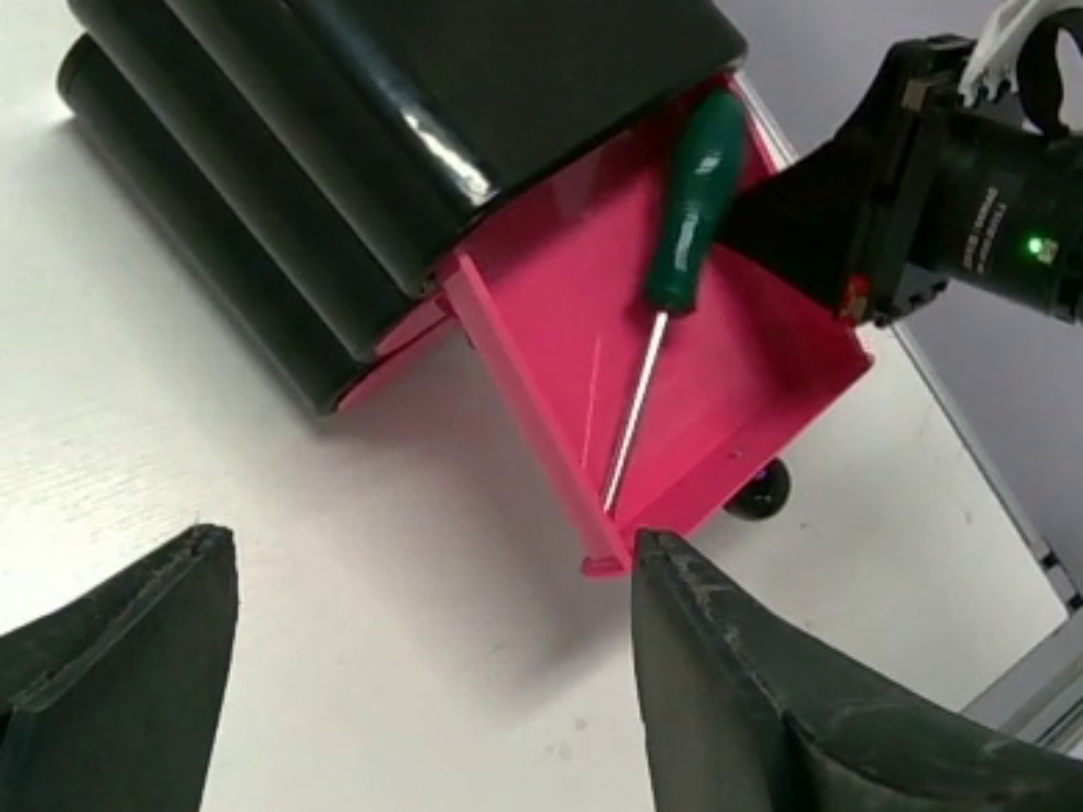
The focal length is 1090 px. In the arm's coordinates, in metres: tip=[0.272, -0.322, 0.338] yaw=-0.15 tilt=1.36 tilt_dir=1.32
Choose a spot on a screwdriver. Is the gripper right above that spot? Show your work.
Screwdriver: at (715, 139)
Where the gripper would land: (112, 806)
Offset right in the image ≈ 0.179 m
Offset up in the image ≈ 0.248 m
Image right, in the arm's axes = (cos(yaw), sin(yaw)) = (cos(-0.15), sin(-0.15)) = (0.989, -0.149)
Image up, in the arm's axes = (-sin(yaw), cos(yaw)) = (0.149, 0.989)
Move = offset right × image right + offset up × image up = 0.179 × (0.989, -0.149) + 0.248 × (0.149, 0.989) = (0.214, 0.219) m
Target = tip + move = (0.272, -0.322) + (0.214, 0.219) = (0.486, -0.103) m
Length of the move = √(0.214² + 0.219²) = 0.306 m
Lined up (within 0.02 m)? 0.306 ≥ 0.02, so no
